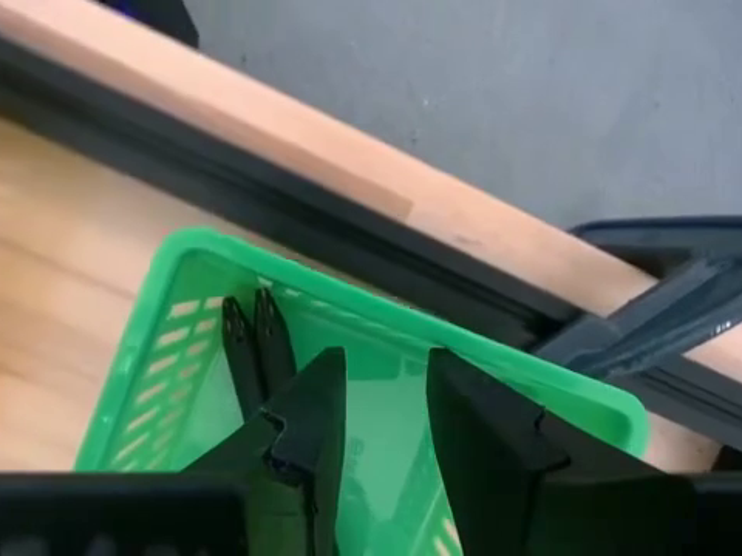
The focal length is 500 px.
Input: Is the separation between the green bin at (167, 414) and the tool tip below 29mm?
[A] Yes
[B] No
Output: [B] No
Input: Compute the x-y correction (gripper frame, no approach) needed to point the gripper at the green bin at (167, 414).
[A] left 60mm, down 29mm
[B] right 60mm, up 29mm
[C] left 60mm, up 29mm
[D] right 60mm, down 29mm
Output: [A] left 60mm, down 29mm
